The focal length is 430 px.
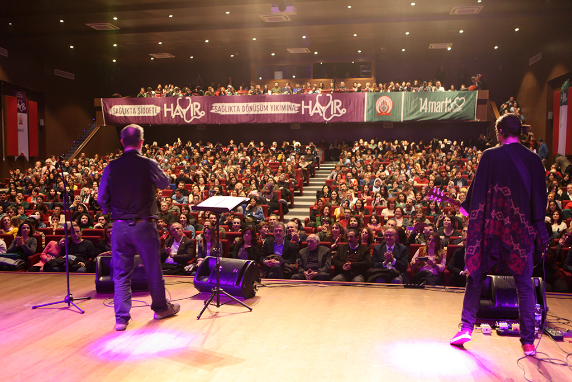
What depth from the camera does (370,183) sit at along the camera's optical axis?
9789 mm

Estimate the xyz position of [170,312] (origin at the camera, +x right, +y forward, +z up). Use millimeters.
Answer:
(-907, 3352, -953)

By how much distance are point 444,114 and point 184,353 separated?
39.4 feet

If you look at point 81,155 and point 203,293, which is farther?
point 81,155

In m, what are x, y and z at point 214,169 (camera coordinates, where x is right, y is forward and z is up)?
(-1.96, 11.71, 0.58)

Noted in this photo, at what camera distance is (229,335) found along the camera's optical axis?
2988 millimetres

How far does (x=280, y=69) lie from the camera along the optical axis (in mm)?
17188

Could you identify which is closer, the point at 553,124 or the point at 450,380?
the point at 450,380

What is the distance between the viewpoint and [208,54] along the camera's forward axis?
16172 millimetres

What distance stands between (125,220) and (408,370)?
208 centimetres

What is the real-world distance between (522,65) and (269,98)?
8647mm

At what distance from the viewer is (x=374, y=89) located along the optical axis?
1394cm

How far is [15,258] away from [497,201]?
566 cm

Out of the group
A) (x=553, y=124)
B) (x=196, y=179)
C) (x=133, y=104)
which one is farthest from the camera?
(x=133, y=104)

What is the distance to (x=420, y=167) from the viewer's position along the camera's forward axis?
1091 centimetres

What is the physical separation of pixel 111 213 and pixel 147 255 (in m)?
0.40

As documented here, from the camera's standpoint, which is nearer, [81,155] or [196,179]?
[196,179]

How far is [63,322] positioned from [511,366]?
3.12 m

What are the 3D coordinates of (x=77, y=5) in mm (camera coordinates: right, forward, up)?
(-5281, 10820, 4693)

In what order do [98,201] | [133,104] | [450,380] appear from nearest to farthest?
[450,380] < [98,201] < [133,104]

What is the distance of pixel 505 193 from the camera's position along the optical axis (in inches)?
100

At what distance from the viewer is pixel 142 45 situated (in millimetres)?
14602

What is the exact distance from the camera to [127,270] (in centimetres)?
307
